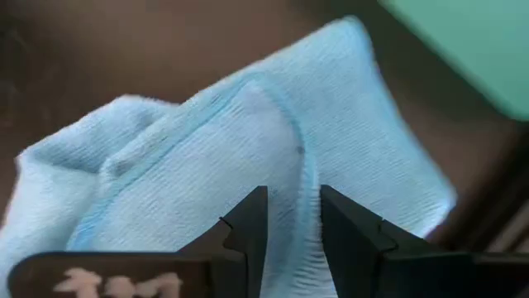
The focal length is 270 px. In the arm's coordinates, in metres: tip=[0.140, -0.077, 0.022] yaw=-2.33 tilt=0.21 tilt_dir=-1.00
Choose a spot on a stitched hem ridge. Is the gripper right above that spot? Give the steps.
Stitched hem ridge: pixel (307, 179)
Going straight down, the gripper lands at: (289, 192)
Gap right in the picture ≈ 0.008 m
Gap up in the picture ≈ 0.005 m
Picture right, in the arm's axes = (cos(yaw), sin(yaw)) = (cos(-2.33), sin(-2.33)) = (-0.688, -0.725)
Picture up, in the arm's axes = (-sin(yaw), cos(yaw)) = (0.725, -0.688)
Move = gap right × picture right + gap up × picture up = 0.008 × (-0.688, -0.725) + 0.005 × (0.725, -0.688) = (-0.002, -0.009) m
Goal = tip + move = (0.140, -0.077) + (-0.002, -0.009) = (0.138, -0.086) m
Length of the move = √((-0.002)² + (-0.009)²) = 0.009 m
Lined up (within 0.02 m)? 0.009 < 0.02, so yes
